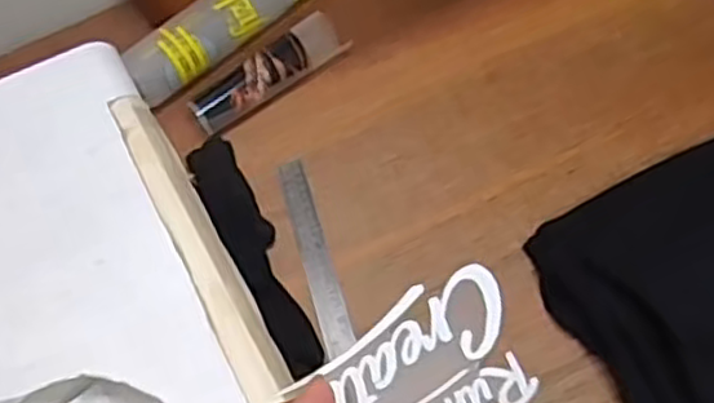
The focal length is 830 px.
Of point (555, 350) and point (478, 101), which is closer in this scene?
point (555, 350)

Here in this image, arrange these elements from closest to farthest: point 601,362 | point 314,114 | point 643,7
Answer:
point 601,362, point 314,114, point 643,7

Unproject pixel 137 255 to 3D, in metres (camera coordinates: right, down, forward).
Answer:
(-0.164, 0.040, 0.610)

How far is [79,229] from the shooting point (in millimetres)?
621

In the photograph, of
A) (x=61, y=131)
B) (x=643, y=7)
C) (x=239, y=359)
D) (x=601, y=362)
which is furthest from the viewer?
(x=643, y=7)

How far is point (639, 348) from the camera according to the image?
0.718 meters

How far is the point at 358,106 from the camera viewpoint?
869 millimetres

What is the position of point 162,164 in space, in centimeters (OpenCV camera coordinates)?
(-15.6, -2.9, 65.2)

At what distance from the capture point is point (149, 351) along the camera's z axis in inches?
22.77

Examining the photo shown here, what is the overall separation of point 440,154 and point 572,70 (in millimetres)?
188

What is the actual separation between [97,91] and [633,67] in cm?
57.2

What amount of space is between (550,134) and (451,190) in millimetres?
126

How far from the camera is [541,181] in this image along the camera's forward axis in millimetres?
845

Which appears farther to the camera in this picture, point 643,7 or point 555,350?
point 643,7

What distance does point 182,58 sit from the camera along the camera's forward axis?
0.858m

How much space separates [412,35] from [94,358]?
522 mm

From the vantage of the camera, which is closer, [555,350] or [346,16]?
[555,350]

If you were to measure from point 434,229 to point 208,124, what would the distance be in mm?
251

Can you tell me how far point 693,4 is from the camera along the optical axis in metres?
0.956

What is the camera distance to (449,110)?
2.867 ft

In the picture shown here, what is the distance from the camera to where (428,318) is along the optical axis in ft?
0.839

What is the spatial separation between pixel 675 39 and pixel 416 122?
0.311 metres

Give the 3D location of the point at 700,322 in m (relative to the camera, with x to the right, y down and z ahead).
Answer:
(0.289, 0.103, 0.727)
